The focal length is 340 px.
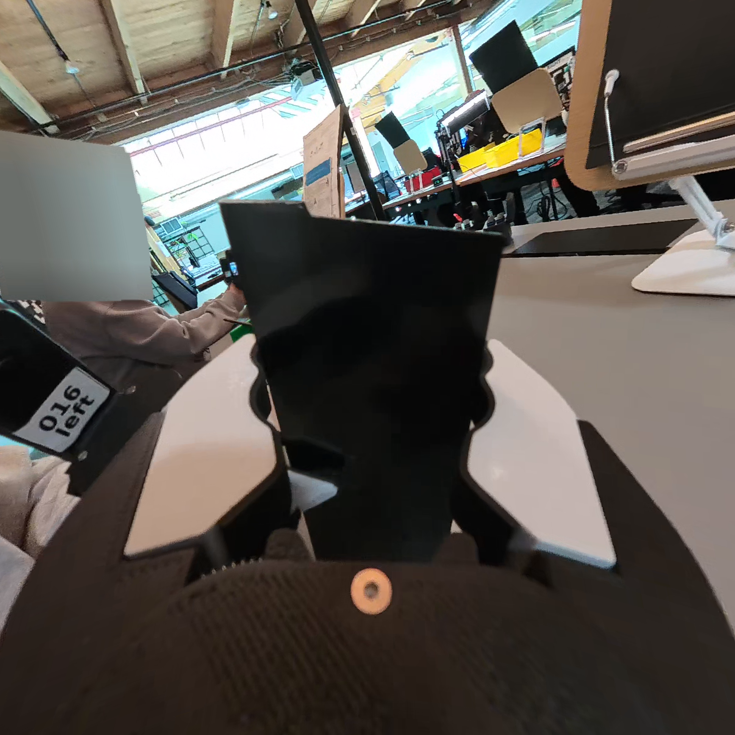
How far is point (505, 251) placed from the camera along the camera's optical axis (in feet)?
2.233

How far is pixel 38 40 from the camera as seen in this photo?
3420 millimetres

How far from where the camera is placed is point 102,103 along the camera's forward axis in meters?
4.844

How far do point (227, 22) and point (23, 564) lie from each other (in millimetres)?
5855

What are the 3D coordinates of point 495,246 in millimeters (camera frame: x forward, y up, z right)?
(85, 31, 33)

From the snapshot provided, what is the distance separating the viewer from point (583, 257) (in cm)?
51.2

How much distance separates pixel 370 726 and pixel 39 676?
4.4 cm

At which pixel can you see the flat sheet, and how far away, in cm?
[372,345], 10.9 cm

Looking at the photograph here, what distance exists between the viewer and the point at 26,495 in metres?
0.313

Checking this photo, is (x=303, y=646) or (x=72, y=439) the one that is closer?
(x=303, y=646)

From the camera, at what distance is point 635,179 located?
32.0cm

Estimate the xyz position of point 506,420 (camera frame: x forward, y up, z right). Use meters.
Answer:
(0.088, -0.013, 0.036)

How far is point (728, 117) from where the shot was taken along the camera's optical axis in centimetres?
25.0

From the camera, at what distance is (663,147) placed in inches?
11.49

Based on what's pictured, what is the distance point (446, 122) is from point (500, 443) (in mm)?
2460

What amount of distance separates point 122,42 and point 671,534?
5.541m

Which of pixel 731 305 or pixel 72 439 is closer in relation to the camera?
pixel 72 439

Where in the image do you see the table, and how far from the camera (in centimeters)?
(649, 389), 26.9 centimeters

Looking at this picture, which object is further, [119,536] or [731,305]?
[731,305]
